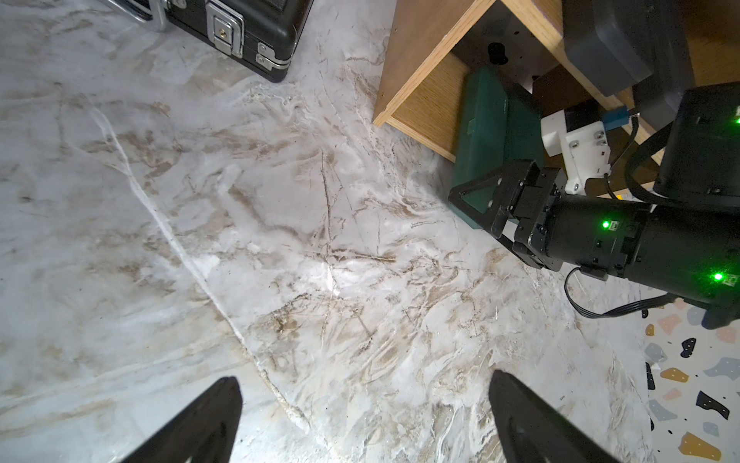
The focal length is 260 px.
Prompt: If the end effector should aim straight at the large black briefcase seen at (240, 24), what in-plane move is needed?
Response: 99 millimetres to the left and 139 millimetres up

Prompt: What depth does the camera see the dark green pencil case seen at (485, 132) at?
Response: approximately 322 millimetres

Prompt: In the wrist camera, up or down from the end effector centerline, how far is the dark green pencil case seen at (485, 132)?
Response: 54 millimetres up

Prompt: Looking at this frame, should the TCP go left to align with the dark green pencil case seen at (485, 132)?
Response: no

